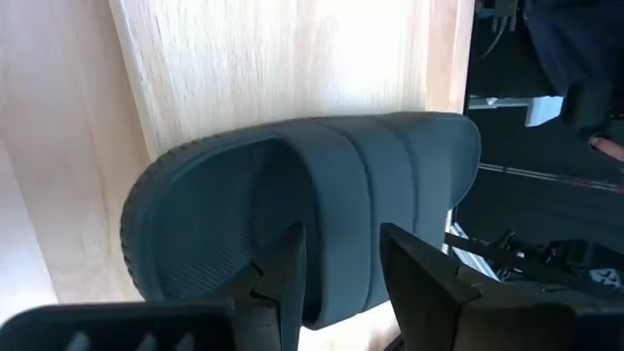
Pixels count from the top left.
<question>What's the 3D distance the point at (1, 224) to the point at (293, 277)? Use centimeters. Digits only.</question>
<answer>12.8</answer>
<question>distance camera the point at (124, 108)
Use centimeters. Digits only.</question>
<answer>14.3</answer>
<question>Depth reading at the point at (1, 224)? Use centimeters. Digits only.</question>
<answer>12.3</answer>
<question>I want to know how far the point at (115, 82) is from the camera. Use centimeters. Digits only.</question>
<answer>13.8</answer>
